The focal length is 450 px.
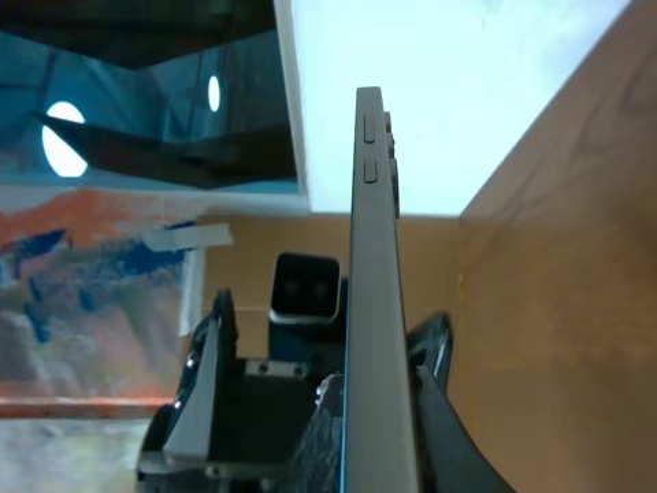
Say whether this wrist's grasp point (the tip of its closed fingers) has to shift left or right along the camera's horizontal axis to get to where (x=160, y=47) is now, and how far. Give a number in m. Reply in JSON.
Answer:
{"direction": "left", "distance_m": 0.215}

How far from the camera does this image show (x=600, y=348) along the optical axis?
466mm

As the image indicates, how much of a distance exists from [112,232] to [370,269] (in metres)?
0.849

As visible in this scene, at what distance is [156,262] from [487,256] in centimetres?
61.5

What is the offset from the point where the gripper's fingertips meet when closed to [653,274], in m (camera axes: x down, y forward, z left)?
(-0.008, 0.294, -0.297)

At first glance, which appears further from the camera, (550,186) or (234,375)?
(550,186)

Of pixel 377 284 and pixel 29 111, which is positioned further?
pixel 29 111

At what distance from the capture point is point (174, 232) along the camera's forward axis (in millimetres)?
870

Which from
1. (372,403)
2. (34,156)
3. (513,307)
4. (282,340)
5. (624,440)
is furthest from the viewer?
(34,156)

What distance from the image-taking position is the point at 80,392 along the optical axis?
0.736 meters

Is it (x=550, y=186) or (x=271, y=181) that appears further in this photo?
(x=271, y=181)

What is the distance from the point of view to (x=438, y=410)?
0.251ft

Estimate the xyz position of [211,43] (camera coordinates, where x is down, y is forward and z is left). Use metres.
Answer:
(-0.249, 0.554, 0.142)

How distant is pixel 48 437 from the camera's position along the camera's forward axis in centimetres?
70.7

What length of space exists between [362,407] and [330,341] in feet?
0.654

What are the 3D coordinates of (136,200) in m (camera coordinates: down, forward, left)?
(-0.087, 0.877, 0.363)

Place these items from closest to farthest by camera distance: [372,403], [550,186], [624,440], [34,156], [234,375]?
[372,403] < [234,375] < [624,440] < [550,186] < [34,156]

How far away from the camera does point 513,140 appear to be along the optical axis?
70.8 centimetres

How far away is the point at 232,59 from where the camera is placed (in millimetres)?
579

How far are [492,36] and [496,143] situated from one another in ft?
0.816

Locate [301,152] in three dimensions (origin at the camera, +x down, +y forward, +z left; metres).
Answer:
(-0.163, 0.778, 0.044)

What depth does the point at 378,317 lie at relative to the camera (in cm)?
8.6

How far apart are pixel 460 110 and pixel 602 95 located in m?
0.202

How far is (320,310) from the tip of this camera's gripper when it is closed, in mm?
180

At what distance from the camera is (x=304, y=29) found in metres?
0.522

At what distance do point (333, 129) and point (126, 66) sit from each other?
0.299 m

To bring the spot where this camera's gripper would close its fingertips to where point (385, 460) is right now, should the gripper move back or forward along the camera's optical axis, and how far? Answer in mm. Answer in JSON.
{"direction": "back", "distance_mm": 29}
